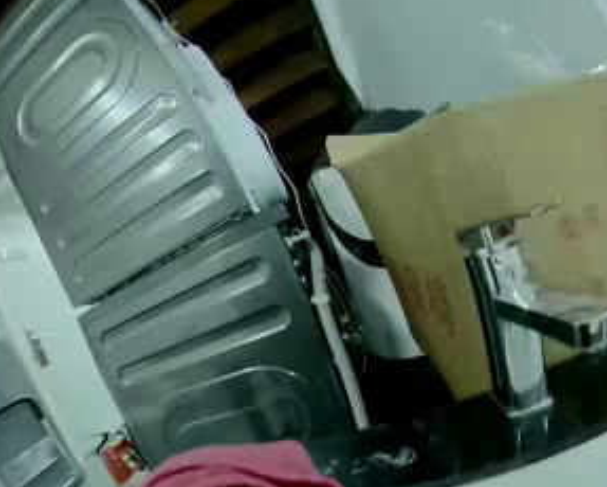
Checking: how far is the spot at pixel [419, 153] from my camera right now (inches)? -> It's about 15.9 in away.
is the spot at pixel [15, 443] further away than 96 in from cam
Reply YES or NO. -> NO
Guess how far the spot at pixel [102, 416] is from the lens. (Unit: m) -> The spot at pixel [102, 416] sits about 1.877 m away.
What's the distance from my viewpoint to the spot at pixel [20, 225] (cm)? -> It's roughly 203.6 cm from the lens.
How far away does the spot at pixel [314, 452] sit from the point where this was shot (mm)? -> Roughly 316 mm.
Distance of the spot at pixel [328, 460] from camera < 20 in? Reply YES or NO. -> YES
